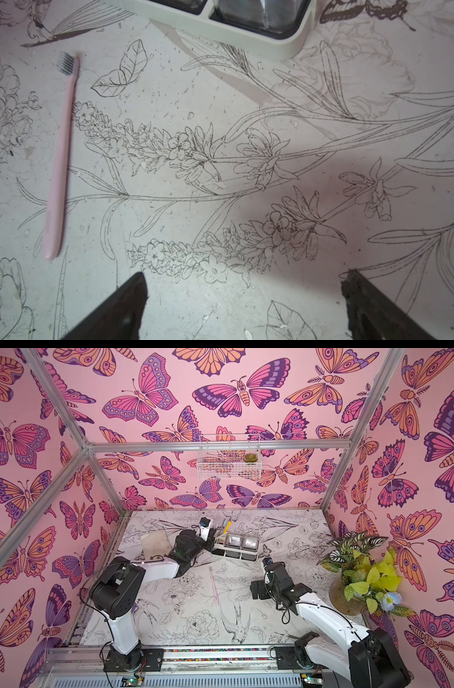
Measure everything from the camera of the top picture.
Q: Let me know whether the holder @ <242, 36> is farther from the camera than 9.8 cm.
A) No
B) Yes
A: B
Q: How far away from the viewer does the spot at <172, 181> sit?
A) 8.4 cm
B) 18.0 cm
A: B
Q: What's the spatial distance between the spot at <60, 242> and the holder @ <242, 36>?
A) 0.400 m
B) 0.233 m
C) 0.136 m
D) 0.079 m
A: B
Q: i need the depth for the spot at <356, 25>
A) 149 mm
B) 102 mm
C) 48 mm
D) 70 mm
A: A
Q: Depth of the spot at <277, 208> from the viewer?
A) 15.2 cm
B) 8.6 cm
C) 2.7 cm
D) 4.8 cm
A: A
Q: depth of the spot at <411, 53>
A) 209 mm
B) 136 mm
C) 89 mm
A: B
